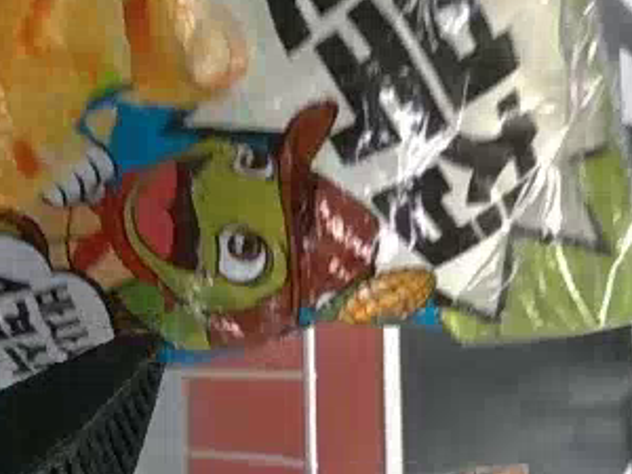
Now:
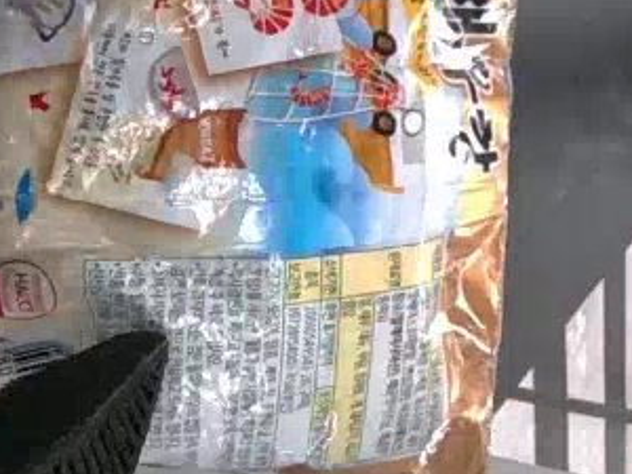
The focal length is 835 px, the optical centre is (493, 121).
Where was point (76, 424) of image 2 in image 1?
on the gripper
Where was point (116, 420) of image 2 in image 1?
on the gripper
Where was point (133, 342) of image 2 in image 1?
on the gripper
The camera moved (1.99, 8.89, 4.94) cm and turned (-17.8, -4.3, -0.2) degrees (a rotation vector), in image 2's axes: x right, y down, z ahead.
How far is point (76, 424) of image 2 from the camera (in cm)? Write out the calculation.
Match in image 1: it moves with the camera, so can't triangulate
Depth ≈ 12.5 cm
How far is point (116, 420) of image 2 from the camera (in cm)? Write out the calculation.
Match in image 1: it moves with the camera, so can't triangulate
Depth ≈ 13.5 cm
